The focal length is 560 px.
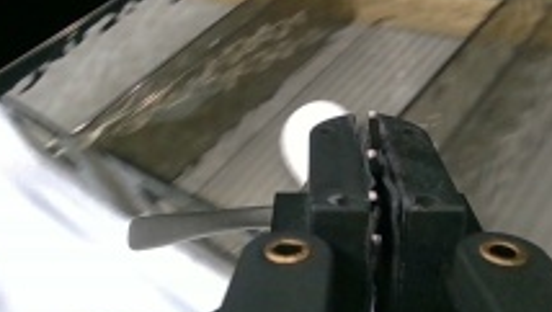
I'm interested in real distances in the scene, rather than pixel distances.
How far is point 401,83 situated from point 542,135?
0.360 feet

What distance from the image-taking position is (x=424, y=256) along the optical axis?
74 millimetres

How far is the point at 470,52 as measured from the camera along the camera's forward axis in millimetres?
272

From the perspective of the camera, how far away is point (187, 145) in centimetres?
38.0

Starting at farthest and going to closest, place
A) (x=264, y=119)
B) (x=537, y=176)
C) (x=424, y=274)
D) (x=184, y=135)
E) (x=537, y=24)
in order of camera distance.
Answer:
(x=264, y=119) > (x=184, y=135) > (x=537, y=176) > (x=537, y=24) > (x=424, y=274)

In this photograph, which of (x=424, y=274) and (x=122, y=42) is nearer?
(x=424, y=274)

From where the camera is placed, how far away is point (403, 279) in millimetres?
75

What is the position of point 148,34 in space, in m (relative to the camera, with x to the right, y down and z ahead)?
(-0.117, -0.112, 0.517)

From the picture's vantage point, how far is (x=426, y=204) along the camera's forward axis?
7.4 centimetres

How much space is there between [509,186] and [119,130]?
0.225 m

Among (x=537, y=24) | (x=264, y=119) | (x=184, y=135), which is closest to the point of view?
(x=537, y=24)

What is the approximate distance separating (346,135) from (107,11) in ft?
1.436

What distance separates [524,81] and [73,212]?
307mm

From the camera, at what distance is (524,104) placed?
279 mm

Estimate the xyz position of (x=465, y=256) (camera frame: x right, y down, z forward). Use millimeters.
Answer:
(23, 12, 68)

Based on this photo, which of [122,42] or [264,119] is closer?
[264,119]

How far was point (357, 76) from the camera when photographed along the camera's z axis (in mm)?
412

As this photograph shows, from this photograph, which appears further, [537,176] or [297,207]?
[537,176]

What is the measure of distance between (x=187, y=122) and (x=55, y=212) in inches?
4.83

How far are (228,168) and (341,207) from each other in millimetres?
311

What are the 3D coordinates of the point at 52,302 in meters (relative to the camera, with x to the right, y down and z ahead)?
(-0.132, 0.087, 0.347)

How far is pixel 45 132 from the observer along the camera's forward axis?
1.232ft

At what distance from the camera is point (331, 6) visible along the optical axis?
1.421ft
